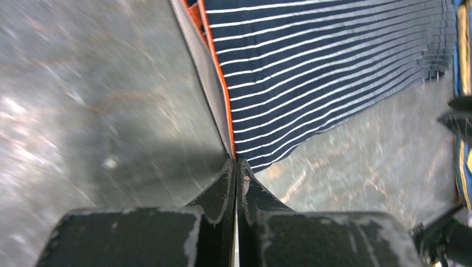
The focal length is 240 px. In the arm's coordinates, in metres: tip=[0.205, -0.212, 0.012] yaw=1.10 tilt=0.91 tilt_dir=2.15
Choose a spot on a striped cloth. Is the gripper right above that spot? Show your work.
Striped cloth: pixel (315, 57)
Going straight down, the gripper lands at: (232, 162)
Offset right in the image: about 0.066 m
Offset up in the image: about 0.071 m
Image right, in the arm's axes = (cos(yaw), sin(yaw)) = (cos(1.10), sin(1.10)) = (0.454, 0.891)
Image up, in the arm's axes = (-sin(yaw), cos(yaw)) = (-0.891, 0.454)
Move = offset right * image right + offset up * image up = 0.066 * (0.454, 0.891) + 0.071 * (-0.891, 0.454) = (-0.033, 0.091) m
Target = tip + move = (0.205, -0.212) + (-0.033, 0.091) = (0.172, -0.121) m
Distance to move = sqrt((-0.033)^2 + 0.091^2) = 0.097 m
Lined up (within 0.02 m)? 0.097 >= 0.02, so no
